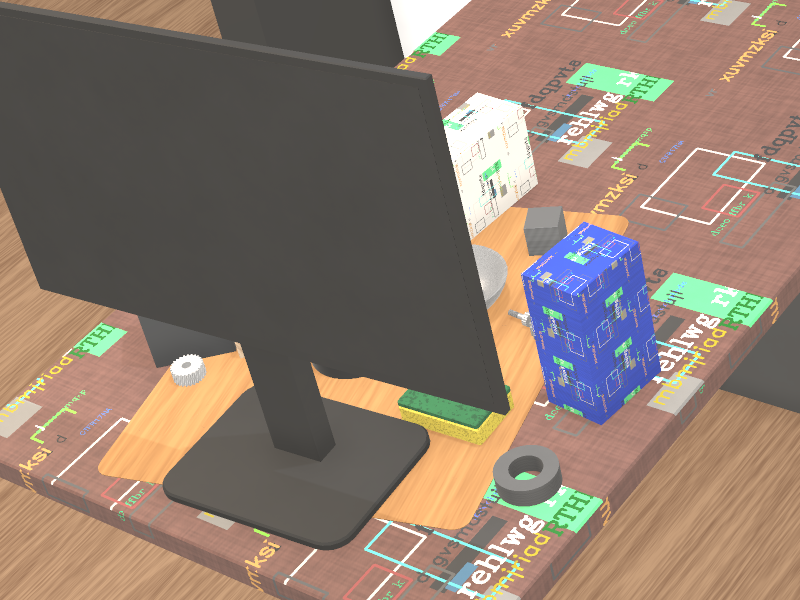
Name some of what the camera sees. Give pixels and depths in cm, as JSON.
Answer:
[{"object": "monitor", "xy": [254, 244], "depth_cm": 173.4}, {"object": "block", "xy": [544, 229], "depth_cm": 208.1}]

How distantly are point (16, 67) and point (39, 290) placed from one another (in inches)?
80.24

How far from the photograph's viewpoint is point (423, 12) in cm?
344.7

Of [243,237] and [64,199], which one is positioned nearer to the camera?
[243,237]

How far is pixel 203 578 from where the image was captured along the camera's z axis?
3071mm

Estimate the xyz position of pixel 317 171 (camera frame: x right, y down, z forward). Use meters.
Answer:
(-0.066, -0.102, 1.625)

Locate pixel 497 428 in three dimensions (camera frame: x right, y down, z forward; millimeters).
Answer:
(91, 120, 1905)

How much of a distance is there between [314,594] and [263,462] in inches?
7.10

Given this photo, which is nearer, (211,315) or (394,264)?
(394,264)

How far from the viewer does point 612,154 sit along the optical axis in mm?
2222

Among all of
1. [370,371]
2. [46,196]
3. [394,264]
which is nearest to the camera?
[394,264]

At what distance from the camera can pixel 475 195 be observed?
6.996 ft

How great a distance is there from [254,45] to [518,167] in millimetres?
638

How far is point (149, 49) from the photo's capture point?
1650 millimetres

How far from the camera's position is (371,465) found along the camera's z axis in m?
1.886

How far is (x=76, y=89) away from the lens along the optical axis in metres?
1.740

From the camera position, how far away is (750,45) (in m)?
2.336

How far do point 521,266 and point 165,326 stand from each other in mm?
368
